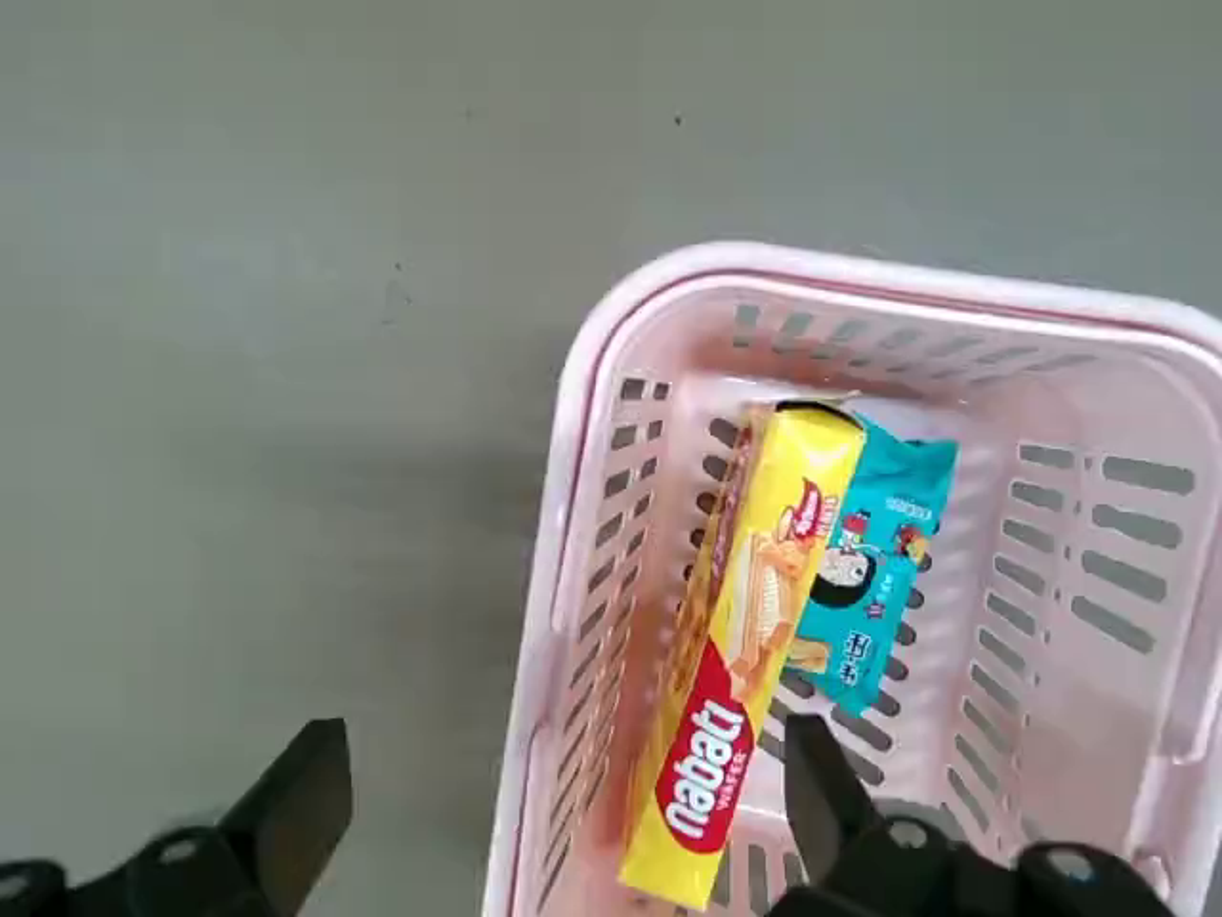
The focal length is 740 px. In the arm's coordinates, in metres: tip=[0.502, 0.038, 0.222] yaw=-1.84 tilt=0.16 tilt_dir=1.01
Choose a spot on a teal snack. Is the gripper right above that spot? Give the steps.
Teal snack: at (884, 530)
Where the gripper would land: (662, 542)
Error right in the image ≈ 0.099 m
Error up in the image ≈ 0.013 m
Image right, in the arm's axes = (cos(yaw), sin(yaw)) = (cos(-1.84), sin(-1.84)) = (-0.266, -0.964)
Image up, in the arm's axes = (-sin(yaw), cos(yaw)) = (0.964, -0.266)
Move = error right × image right + error up × image up = 0.099 × (-0.266, -0.964) + 0.013 × (0.964, -0.266) = (-0.014, -0.099) m
New position = tip + move = (0.502, 0.038) + (-0.014, -0.099) = (0.488, -0.061) m
Distance to move = √((-0.014)² + (-0.099)²) = 0.100 m
Lined up (within 0.02 m)? 0.100 ≥ 0.02, so no
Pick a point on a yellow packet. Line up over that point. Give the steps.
Yellow packet: at (795, 453)
Where the gripper would land: (662, 542)
Error right in the image ≈ 0.056 m
Error up in the image ≈ 0.050 m
Image right, in the arm's axes = (cos(yaw), sin(yaw)) = (cos(-1.84), sin(-1.84)) = (-0.266, -0.964)
Image up, in the arm's axes = (-sin(yaw), cos(yaw)) = (0.964, -0.266)
Move = error right × image right + error up × image up = 0.056 × (-0.266, -0.964) + 0.050 × (0.964, -0.266) = (0.033, -0.067) m
New position = tip + move = (0.502, 0.038) + (0.033, -0.067) = (0.535, -0.029) m
Distance to move = √(0.033² + (-0.067)²) = 0.075 m
Already lined up (within 0.02 m)? 0.075 ≥ 0.02, so no
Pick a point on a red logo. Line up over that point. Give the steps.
Red logo: at (697, 788)
Where the gripper would land: (662, 542)
Error right in the image ≈ 0.022 m
Error up in the image ≈ -0.076 m
Image right, in the arm's axes = (cos(yaw), sin(yaw)) = (cos(-1.84), sin(-1.84)) = (-0.266, -0.964)
Image up, in the arm's axes = (-sin(yaw), cos(yaw)) = (0.964, -0.266)
Move = error right × image right + error up × image up = 0.022 × (-0.266, -0.964) + (-0.076) × (0.964, -0.266) = (-0.079, -0.001) m
New position = tip + move = (0.502, 0.038) + (-0.079, -0.001) = (0.423, 0.037) m
Distance to move = √((-0.079)² + (-0.001)²) = 0.079 m
Already lined up (within 0.02 m)? 0.079 ≥ 0.02, so no
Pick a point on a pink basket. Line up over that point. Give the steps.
Pink basket: at (1045, 707)
Where the gripper would land: (662, 542)
Error right in the image ≈ 0.147 m
Error up in the image ≈ -0.044 m
Image right, in the arm's axes = (cos(yaw), sin(yaw)) = (cos(-1.84), sin(-1.84)) = (-0.266, -0.964)
Image up, in the arm's axes = (-sin(yaw), cos(yaw)) = (0.964, -0.266)
Move = error right × image right + error up × image up = 0.147 × (-0.266, -0.964) + (-0.044) × (0.964, -0.266) = (-0.082, -0.130) m
New position = tip + move = (0.502, 0.038) + (-0.082, -0.130) = (0.420, -0.092) m
Distance to move = √((-0.082)² + (-0.130)²) = 0.154 m
Already lined up (within 0.02 m)? 0.154 ≥ 0.02, so no
